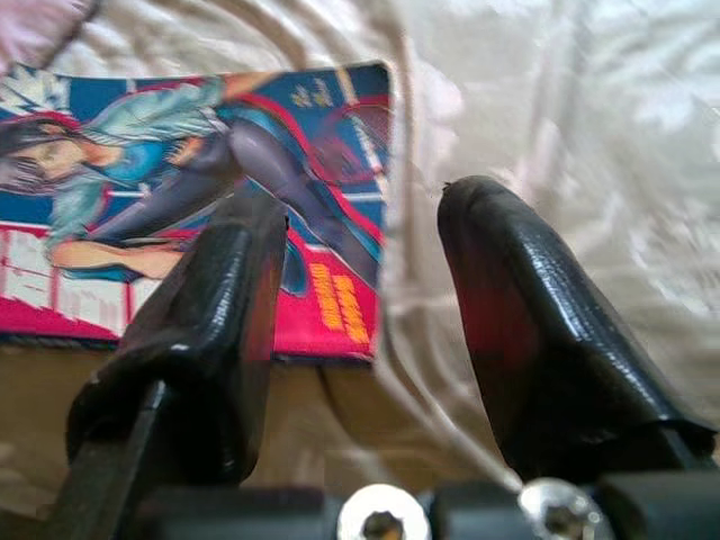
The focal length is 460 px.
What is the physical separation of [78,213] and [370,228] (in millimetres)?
136

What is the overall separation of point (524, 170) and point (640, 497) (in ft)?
0.63

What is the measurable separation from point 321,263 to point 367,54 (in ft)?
0.49

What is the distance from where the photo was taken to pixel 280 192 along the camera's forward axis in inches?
8.13

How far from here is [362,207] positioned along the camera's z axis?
0.658 ft

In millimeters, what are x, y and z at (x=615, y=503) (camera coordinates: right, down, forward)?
(30, 27, 51)

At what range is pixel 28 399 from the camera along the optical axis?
0.19 m

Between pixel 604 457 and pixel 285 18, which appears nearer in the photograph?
pixel 604 457

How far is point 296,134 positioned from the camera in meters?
0.22

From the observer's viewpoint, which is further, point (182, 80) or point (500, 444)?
point (182, 80)

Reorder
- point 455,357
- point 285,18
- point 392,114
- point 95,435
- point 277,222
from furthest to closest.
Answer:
point 285,18 → point 392,114 → point 455,357 → point 277,222 → point 95,435

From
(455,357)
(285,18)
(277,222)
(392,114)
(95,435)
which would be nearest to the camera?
(95,435)

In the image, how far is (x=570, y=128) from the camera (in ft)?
0.77

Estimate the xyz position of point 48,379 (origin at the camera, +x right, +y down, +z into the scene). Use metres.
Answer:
(-0.129, 0.048, 0.188)

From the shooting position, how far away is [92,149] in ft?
0.74

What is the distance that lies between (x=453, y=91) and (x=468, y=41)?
0.05 meters

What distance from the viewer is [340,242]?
0.19 m

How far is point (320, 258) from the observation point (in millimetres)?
191

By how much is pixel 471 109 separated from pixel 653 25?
0.14m

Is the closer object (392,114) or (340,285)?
(340,285)

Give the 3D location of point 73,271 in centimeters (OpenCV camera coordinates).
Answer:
(-12.2, 0.3, 19.3)

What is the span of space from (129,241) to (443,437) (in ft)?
0.52

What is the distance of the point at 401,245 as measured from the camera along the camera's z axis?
0.20m
